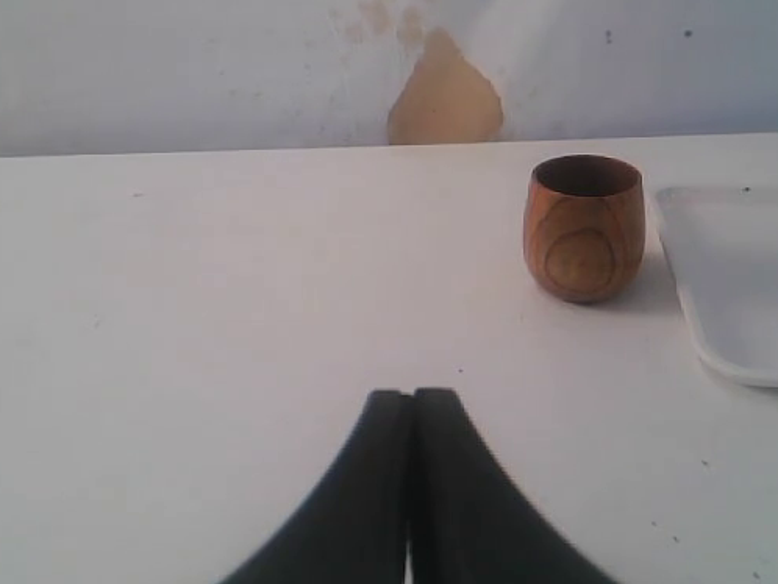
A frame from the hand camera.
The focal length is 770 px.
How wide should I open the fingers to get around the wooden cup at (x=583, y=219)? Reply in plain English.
The wooden cup at (x=583, y=219) is roughly 6.1 centimetres across.

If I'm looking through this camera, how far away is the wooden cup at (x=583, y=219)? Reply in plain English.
Measured from the camera, the wooden cup at (x=583, y=219) is 38.7 centimetres away.

